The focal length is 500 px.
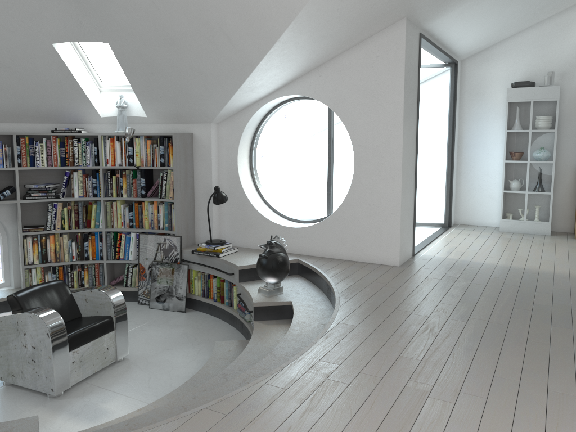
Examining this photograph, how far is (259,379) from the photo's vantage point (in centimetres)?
268

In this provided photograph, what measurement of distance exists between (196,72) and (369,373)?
11.3 ft

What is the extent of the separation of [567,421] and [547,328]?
125cm

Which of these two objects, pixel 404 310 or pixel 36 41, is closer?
pixel 404 310

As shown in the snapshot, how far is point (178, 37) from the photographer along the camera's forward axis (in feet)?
14.9

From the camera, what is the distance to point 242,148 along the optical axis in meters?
5.95

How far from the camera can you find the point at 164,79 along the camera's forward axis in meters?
5.25

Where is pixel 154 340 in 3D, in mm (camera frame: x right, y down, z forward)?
(-1326, 1379, 4948)

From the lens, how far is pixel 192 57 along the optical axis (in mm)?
4771

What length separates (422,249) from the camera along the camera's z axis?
231 inches

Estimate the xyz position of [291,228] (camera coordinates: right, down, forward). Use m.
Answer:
(0.04, 0.31, 5.64)

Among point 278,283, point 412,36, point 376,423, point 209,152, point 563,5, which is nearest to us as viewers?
point 376,423

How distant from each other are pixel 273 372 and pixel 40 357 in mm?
2102

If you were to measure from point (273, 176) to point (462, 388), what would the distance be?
78.1 feet

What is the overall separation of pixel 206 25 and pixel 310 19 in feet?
3.00

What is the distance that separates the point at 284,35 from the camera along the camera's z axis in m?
4.17

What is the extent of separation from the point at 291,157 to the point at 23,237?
808 inches

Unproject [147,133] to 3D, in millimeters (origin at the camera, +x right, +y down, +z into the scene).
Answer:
(-1647, -795, 5829)

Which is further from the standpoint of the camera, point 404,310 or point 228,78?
point 228,78

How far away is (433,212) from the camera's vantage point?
28574 millimetres

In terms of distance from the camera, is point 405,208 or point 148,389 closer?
point 148,389

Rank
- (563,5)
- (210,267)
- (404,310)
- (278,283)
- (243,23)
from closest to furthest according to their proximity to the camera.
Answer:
(404,310) < (243,23) < (278,283) < (210,267) < (563,5)

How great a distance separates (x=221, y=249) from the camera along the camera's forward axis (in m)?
5.53
